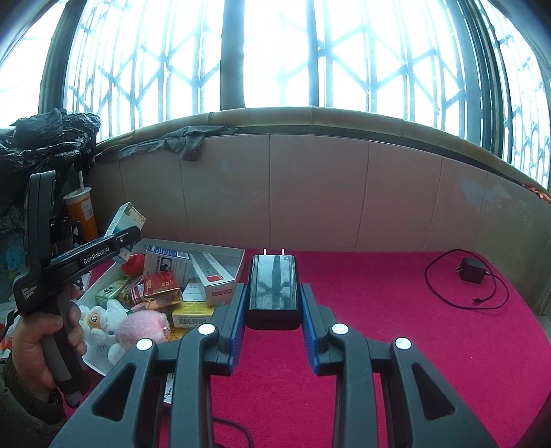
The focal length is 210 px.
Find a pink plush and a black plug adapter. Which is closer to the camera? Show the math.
Pink plush: pixel (150, 324), depth: about 19.9 cm
Black plug adapter: pixel (274, 286), depth: about 11.2 cm
Compare the depths: 11.2 < 19.9
Answer: black plug adapter
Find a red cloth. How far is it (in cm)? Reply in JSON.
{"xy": [268, 375], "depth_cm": 21.8}
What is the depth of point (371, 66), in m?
0.445
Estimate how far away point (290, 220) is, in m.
0.452
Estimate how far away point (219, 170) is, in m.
0.418
